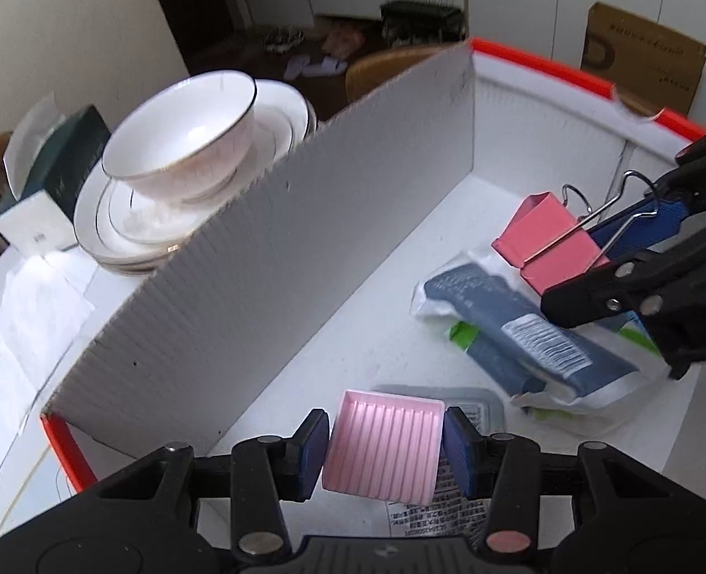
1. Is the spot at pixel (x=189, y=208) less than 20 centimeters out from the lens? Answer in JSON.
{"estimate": false}
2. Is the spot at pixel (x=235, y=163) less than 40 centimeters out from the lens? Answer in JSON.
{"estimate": true}
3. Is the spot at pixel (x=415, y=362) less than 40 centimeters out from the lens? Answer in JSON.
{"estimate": true}
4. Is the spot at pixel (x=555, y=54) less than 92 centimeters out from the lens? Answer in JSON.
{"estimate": false}
